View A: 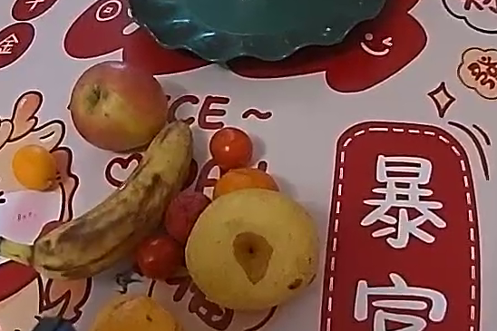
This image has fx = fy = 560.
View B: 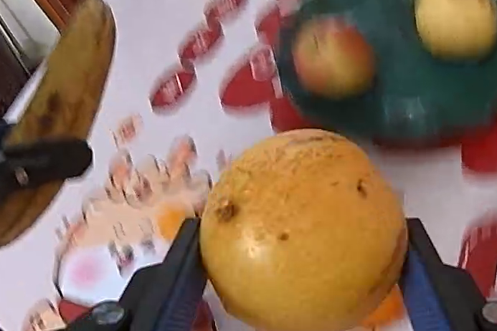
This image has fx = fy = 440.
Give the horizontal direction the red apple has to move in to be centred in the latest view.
Left
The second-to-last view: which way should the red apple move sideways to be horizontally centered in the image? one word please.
Right
